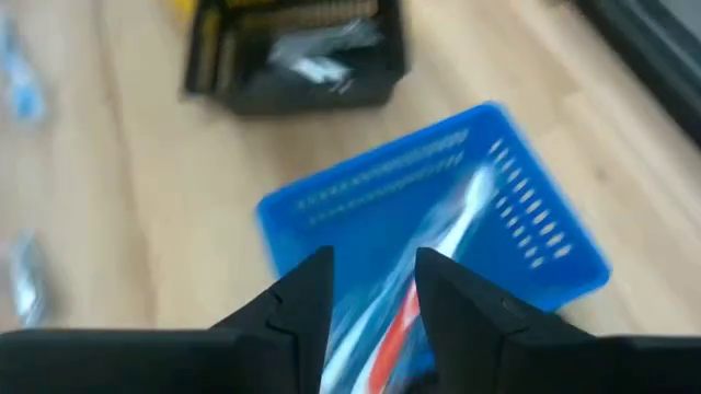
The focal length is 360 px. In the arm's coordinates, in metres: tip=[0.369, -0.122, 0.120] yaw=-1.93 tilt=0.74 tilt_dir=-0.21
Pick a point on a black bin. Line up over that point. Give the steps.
Black bin: at (232, 76)
Where the gripper would land: (388, 290)
Offset right in the picture ≈ -0.123 m
Offset up in the picture ≈ 0.179 m
Picture right, in the arm's axes = (cos(yaw), sin(yaw)) = (cos(-1.93), sin(-1.93)) = (-0.352, -0.936)
Picture up, in the arm's axes = (-sin(yaw), cos(yaw)) = (0.936, -0.352)
Move = offset right × picture right + offset up × picture up = -0.123 × (-0.352, -0.936) + 0.179 × (0.936, -0.352) = (0.211, 0.052) m
Goal = tip + move = (0.369, -0.122) + (0.211, 0.052) = (0.580, -0.070) m
Length of the move = √(0.211² + 0.052²) = 0.217 m
Lined up already (within 0.02 m)? 0.217 ≥ 0.02, so no
